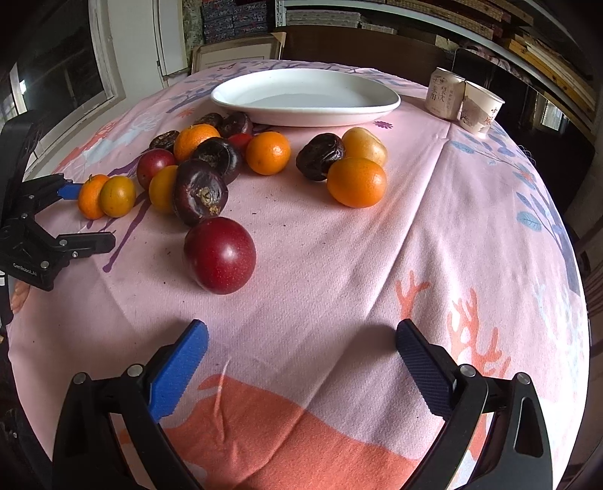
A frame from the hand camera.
Give me the depth of the can near <447, 98>.

The distance from the camera to the can near <447, 98> is 26.2 cm.

How far apart are the can near <447, 98> and the red plum near <219, 254> in real space, point to point?

distance from the can near <447, 98> to the red plum near <219, 254> is roughly 41.3 cm

the depth at the table near <471, 226>?

In this image, the depth of the table near <471, 226> is roughly 15.2 cm.

Is the surface at <419, 254> at less than 20 cm from the camera?

yes

I'd like the distance from the camera to the red plum near <219, 254>.

The camera depth at the red plum near <219, 254> is 10.3 cm.

please estimate depth for the surface at <483, 302>

In camera coordinates, the surface at <483, 302> has a depth of 11.6 cm.

Which object lies further away from the lens, the surface at <242, 187> or the surface at <124, 278>?

Between the surface at <242, 187> and the surface at <124, 278>, the object deeper in the scene is the surface at <242, 187>.

